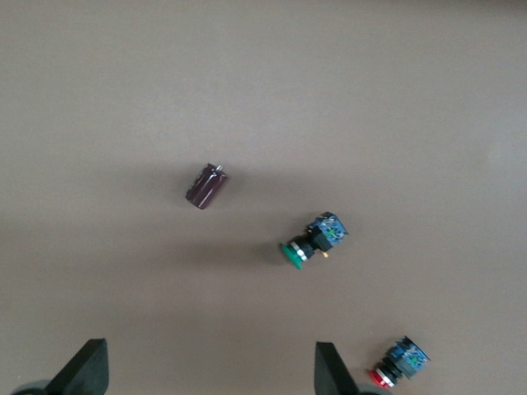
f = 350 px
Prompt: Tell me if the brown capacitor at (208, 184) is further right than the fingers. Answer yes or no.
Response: No.

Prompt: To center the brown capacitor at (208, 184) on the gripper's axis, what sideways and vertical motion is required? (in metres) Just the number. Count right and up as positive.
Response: [-0.021, 0.072]

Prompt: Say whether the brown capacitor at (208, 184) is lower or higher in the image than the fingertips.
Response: Higher.

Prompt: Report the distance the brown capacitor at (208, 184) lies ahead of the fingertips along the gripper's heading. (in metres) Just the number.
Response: 0.268

